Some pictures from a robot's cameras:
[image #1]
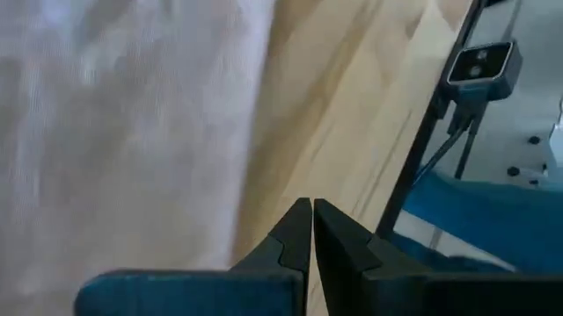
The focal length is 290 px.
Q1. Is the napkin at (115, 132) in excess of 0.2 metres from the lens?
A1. no

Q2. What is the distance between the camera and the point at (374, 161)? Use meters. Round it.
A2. ~0.23 metres

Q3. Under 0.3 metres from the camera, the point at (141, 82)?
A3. yes

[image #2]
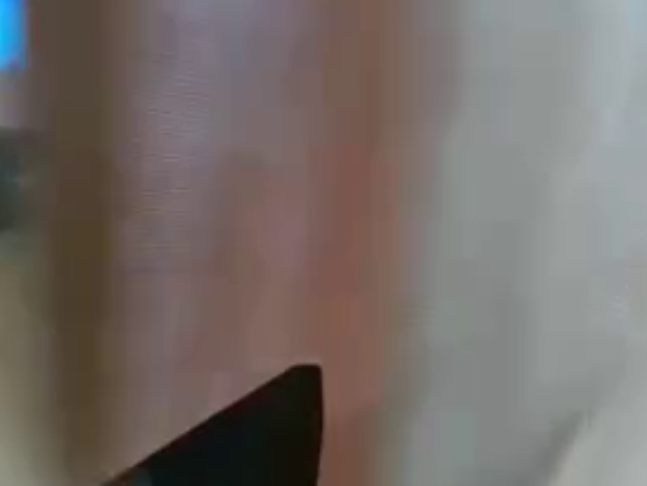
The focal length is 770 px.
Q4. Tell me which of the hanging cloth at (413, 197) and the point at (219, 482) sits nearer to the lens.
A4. the point at (219, 482)

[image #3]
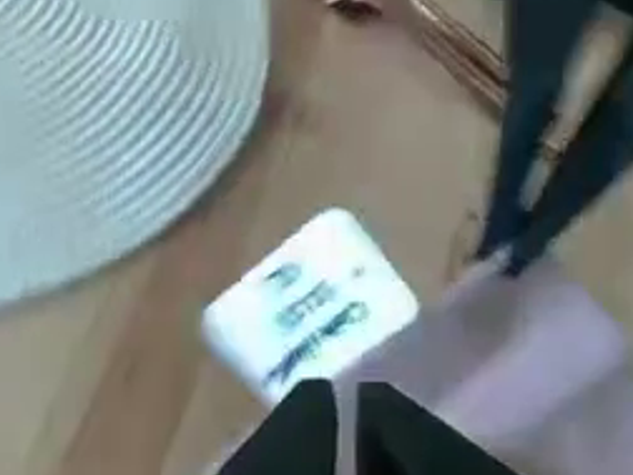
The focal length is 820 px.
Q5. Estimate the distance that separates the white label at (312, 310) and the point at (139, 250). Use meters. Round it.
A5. ~0.10 metres

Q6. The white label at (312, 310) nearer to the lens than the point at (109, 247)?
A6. yes

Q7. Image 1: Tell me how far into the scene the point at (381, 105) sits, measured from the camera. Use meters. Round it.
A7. ~0.23 metres

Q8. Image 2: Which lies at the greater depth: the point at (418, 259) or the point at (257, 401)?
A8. the point at (418, 259)

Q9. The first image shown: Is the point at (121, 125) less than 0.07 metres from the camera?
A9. no

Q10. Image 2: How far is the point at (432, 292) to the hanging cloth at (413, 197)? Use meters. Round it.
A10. ~0.02 metres

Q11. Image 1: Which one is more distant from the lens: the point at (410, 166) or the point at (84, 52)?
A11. the point at (410, 166)

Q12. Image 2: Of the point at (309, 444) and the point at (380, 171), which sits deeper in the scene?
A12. the point at (380, 171)

